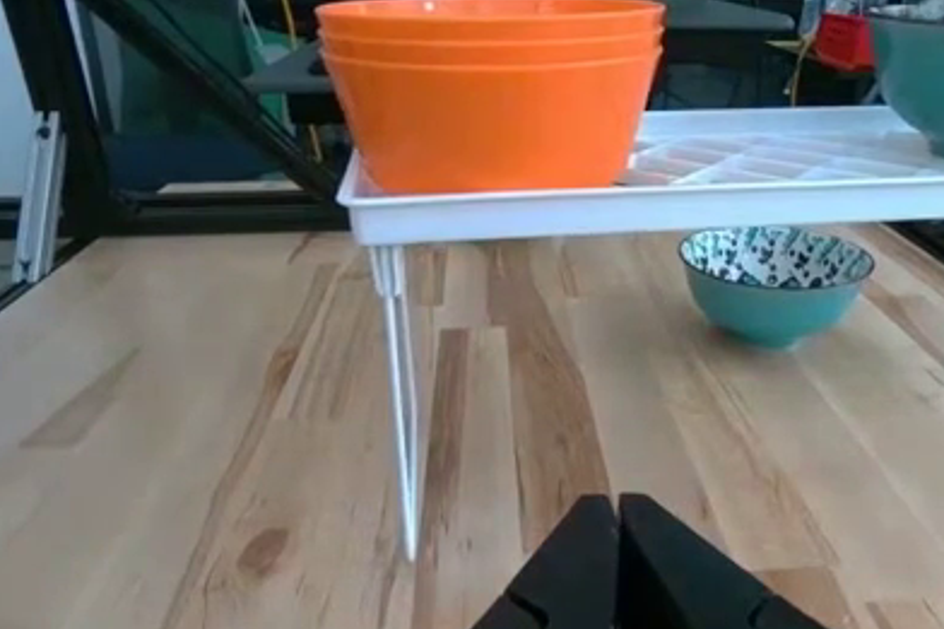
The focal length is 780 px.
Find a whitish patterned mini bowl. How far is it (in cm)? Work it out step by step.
Location: (754, 295)
Endpoints: (689, 286), (858, 286)
Size in pixels = 858 - 689 = 169 px
Actual size ≈ 9.8 cm
Distance = focal length * actual size / size in pixels = 780 * 9.8 / 169 = 45.2 cm
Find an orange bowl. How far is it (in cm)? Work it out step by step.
Location: (470, 126)
Endpoints: (347, 121), (636, 121)
Size in pixels = 636 - 347 = 289 px
Actual size ≈ 10.3 cm
Distance = focal length * actual size / size in pixels = 780 * 10.3 / 289 = 27.8 cm
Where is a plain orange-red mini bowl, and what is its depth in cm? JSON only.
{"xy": [557, 51], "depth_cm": 25.0}
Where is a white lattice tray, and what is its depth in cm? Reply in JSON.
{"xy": [728, 165], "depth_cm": 32.8}
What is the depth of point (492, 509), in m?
0.36
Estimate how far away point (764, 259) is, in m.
0.52
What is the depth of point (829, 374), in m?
0.47
